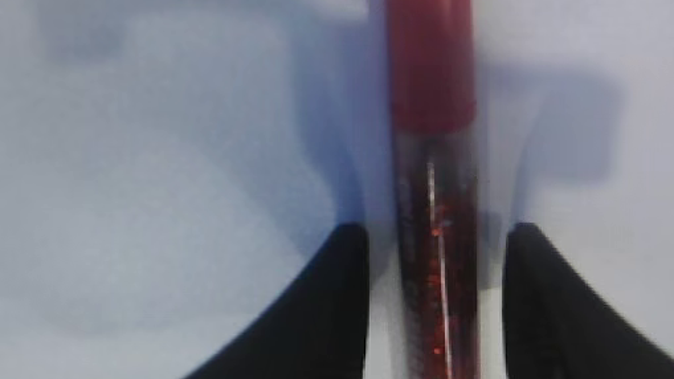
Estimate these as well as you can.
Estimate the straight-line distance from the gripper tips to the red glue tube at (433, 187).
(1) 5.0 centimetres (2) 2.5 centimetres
(2) 2.5 centimetres
